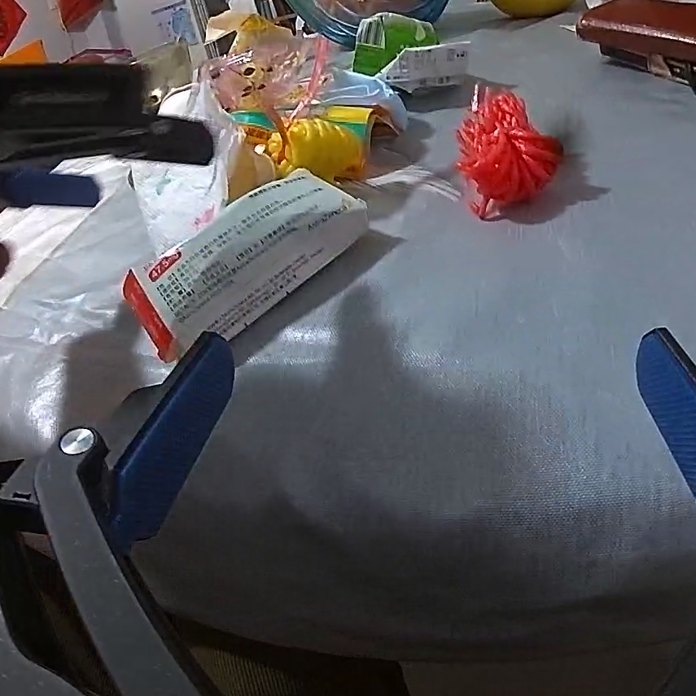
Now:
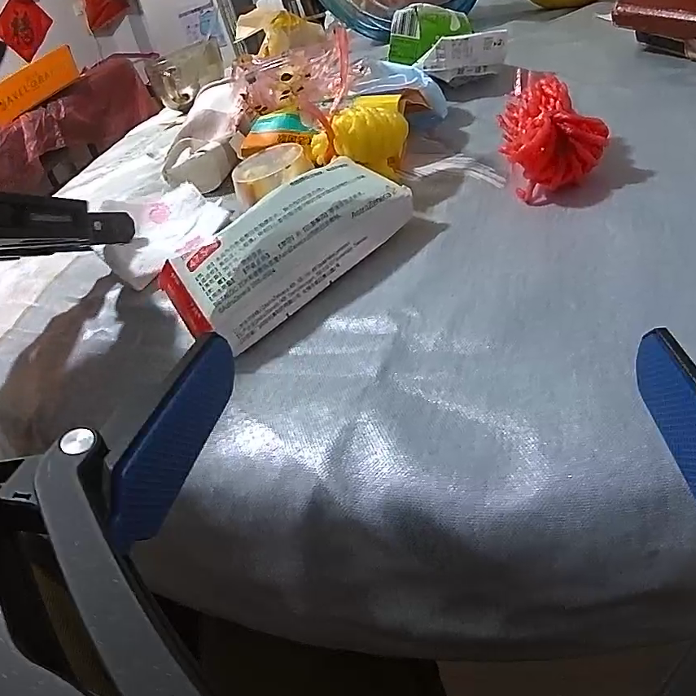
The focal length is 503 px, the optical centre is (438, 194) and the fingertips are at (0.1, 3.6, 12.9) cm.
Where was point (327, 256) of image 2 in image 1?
[284, 268]
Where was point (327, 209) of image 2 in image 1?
[284, 222]
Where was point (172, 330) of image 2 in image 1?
[135, 339]
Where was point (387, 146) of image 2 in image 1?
[345, 158]
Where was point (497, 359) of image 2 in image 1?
[447, 372]
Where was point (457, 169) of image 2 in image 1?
[414, 182]
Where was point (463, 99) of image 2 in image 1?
[424, 110]
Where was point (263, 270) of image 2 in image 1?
[222, 281]
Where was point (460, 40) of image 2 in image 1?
[423, 51]
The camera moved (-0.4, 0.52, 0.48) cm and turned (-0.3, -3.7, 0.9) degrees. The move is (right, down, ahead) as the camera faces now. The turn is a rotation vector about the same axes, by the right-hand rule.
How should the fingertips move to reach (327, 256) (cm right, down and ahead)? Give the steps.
Match in image 1: (284, 268)
Lens distortion: too large to triangulate
Estimated depth ≈ 20.0 cm
Right of the camera = (x − centre x) × depth ÷ focal length = (327 − 438) × 20.0 ÷ 503 = -4.4 cm
Down from the camera = (y − centre y) × depth ÷ focal length = (256 − 194) × 20.0 ÷ 503 = 2.5 cm
From the fingertips = (right, down, depth) − fingertips = (-4.4, 2.5, 20.0) − (0.1, 3.6, 12.9) = (-4.5, -1.1, 7.1) cm
Between the fingers? no
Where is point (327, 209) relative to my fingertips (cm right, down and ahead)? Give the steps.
Match in image 1: (284, 222)
Lens distortion: too large to triangulate
Estimated depth ≈ 20.2 cm
Right of the camera = (x − centre x) × depth ÷ focal length = (327 − 438) × 20.2 ÷ 503 = -4.5 cm
Down from the camera = (y − centre y) × depth ÷ focal length = (209 − 194) × 20.2 ÷ 503 = 0.6 cm
From the fingertips = (right, down, depth) − fingertips = (-4.5, 0.6, 20.2) − (0.1, 3.6, 12.9) = (-4.6, -3.0, 7.3) cm
Between the fingers? no
